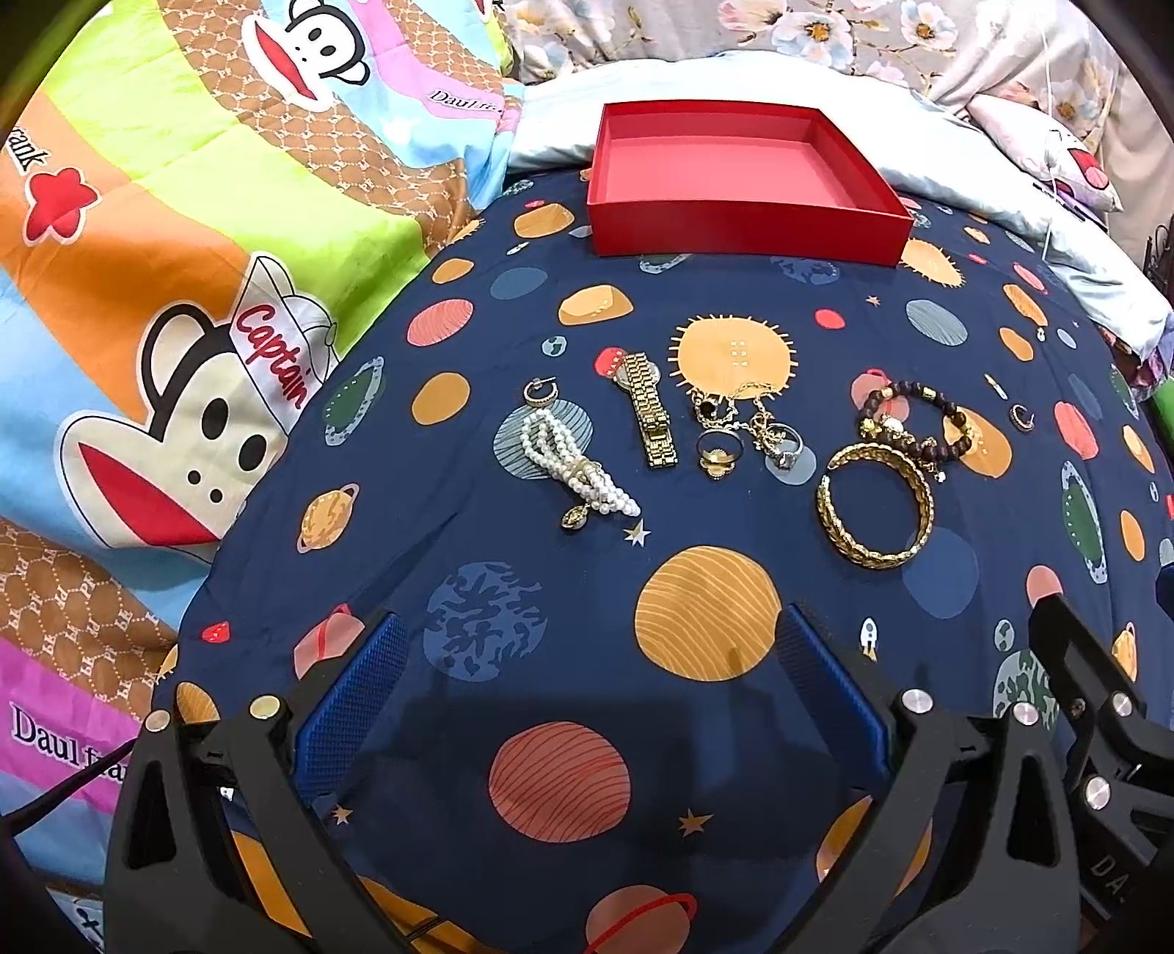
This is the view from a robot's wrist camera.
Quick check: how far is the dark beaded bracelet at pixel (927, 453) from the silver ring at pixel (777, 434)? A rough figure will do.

8 centimeters

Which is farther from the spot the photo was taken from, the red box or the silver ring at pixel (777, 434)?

the red box

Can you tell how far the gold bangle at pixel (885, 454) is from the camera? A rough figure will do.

18 centimeters

